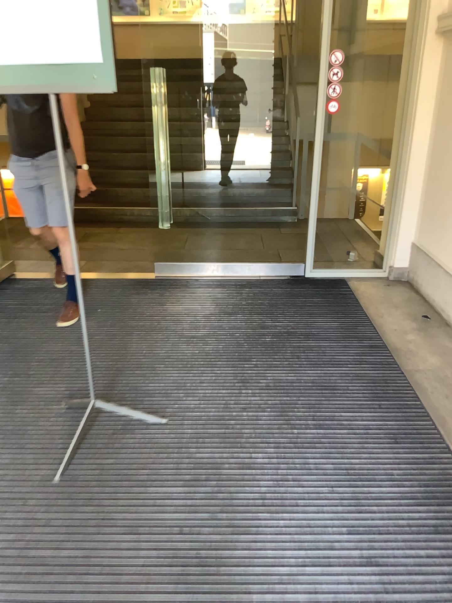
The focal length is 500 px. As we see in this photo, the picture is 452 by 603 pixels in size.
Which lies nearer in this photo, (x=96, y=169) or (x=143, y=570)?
(x=143, y=570)

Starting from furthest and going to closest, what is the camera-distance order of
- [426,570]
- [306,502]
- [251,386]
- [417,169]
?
[417,169] → [251,386] → [306,502] → [426,570]

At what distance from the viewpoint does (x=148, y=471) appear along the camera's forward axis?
2025 millimetres

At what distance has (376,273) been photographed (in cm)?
409

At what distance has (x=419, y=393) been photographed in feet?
8.25

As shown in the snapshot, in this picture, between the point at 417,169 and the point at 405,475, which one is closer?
the point at 405,475

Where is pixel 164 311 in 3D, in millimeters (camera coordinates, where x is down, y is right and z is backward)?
(111, -419, -3492)

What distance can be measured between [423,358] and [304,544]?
1.50 meters

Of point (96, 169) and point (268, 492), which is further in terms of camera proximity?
point (96, 169)

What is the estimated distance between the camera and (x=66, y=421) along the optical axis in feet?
7.59

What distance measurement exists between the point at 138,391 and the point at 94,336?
70cm

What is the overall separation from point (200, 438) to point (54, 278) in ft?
6.95

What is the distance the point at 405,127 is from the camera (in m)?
3.67

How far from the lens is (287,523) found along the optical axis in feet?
5.84

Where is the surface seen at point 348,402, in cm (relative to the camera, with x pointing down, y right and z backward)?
(53, 60, -246)

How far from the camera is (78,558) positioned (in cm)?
165

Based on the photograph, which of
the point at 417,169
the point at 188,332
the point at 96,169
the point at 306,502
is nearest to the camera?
the point at 306,502

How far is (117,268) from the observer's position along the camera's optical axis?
4.23 metres

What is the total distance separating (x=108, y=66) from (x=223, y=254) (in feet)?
9.51

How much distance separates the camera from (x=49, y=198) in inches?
127

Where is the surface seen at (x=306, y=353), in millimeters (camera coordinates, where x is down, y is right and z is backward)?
(339, 470, -2918)

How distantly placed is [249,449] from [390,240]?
240 cm

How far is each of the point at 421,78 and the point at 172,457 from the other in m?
3.03
